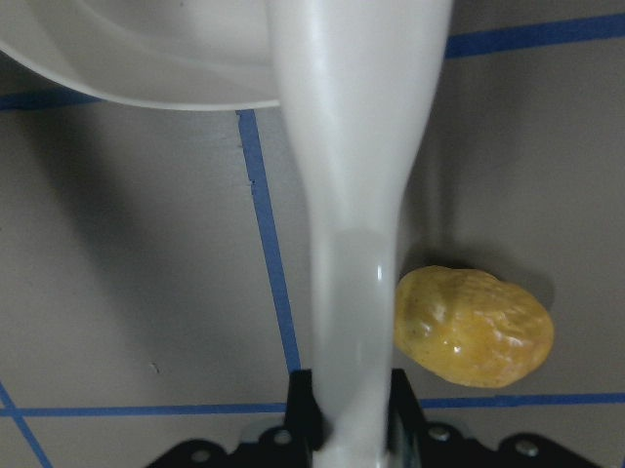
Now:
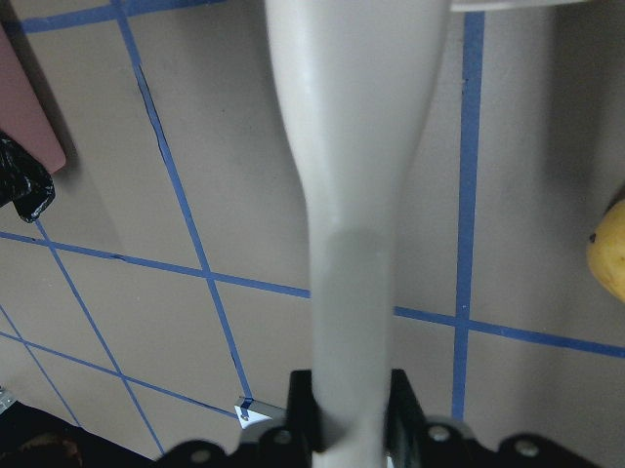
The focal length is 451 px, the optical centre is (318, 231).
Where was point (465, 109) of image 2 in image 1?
[258, 207]
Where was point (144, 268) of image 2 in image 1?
out of view
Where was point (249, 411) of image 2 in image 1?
out of view
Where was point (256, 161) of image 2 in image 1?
[49, 278]
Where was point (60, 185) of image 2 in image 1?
out of view
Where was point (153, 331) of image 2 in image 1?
out of view
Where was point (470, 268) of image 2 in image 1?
[296, 353]
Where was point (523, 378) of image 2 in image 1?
hidden
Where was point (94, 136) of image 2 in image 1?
out of view
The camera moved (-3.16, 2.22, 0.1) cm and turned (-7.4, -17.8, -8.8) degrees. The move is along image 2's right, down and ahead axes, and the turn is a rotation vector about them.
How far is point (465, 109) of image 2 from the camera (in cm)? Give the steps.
In image 1: (258, 207)
Lens distortion: small
Corrected for the turn = (258, 207) rotated by (7.4, 17.8, 8.8) degrees = (408, 149)
Shift in x = 408 − 465 = -57 px
Pixels from centre = 408 − 318 = 90 px
Depth = (focal length × move right − pixels from centre × move ahead) / shift = (451 × (-3.16) − 90 × 0.1) / (-57) = (-1425.16 − 9) / (-57) = -1434.16 / (-57) = 25.2 cm
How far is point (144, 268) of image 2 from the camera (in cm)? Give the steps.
In image 1: out of view, so can't triangulate
Depth ≈ 47.9 cm
